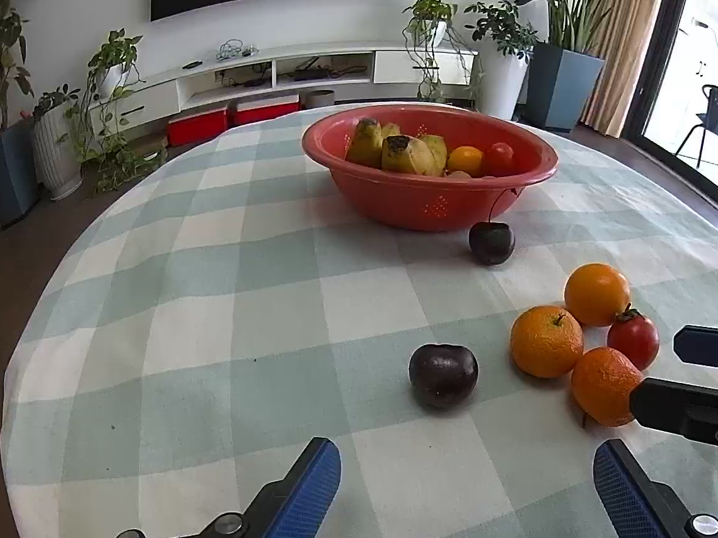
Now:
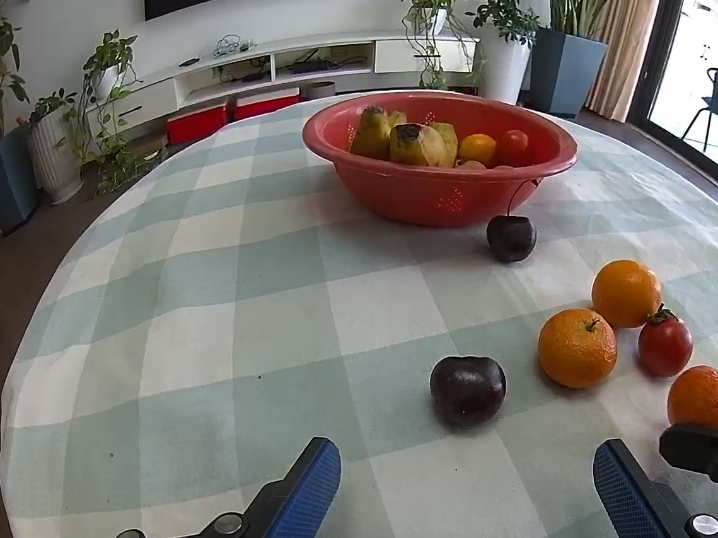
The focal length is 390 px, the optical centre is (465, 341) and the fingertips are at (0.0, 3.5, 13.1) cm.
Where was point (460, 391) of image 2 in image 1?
[435, 375]
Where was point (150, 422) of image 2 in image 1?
[152, 398]
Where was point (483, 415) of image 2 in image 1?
[456, 398]
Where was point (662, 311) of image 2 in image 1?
[629, 310]
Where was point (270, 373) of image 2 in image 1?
[265, 357]
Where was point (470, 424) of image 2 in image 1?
[445, 406]
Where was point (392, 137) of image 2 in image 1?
[383, 147]
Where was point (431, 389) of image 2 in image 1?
[410, 374]
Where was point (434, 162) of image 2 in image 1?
[422, 171]
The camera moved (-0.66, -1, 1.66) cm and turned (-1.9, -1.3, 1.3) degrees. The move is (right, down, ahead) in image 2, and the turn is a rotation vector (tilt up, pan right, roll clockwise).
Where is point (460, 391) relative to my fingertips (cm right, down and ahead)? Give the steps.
Match in image 1: (435, 375)
Lens distortion: small
Without the rotation = (435, 375) rotated by (1.9, 1.3, -1.3) degrees = (445, 363)
Shift in y = 363 - 391 = -28 px
Pixels from centre = 363 - 341 = 22 px
Depth = (focal length · move down - pixels from centre · move ahead) / shift = (390 · (-1) - 22 · 1.66) / (-28) = (-390 - 36.52) / (-28) = -426.52 / (-28) = 15.2 cm
Right of the camera = (x - centre x) · depth / focal length = (460 - 465) · 15.2 / 390 = -0.2 cm
Down from the camera = (y - centre y) · depth / focal length = (391 - 341) · 15.2 / 390 = 1.9 cm
Offset = (right, down, depth) - fingertips = (-0.2, 1.9, 15.2) - (0.0, 3.5, 13.1) = (-0.2, -1.6, 2.1) cm
Would closing now pinch that exact spot? no
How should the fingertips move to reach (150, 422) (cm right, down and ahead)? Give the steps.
Match in image 1: (152, 398)
Lens distortion: too large to triangulate
Depth by eye ≈ 13.1 cm
Right of the camera ≈ -14.3 cm
Down from the camera ≈ 3.7 cm
Offset = (right, down, depth) - fingertips = (-14.3, 3.7, 13.1) - (0.0, 3.5, 13.1) = (-14.3, 0.2, 0.0) cm
Would closing now pinch that exact spot? no
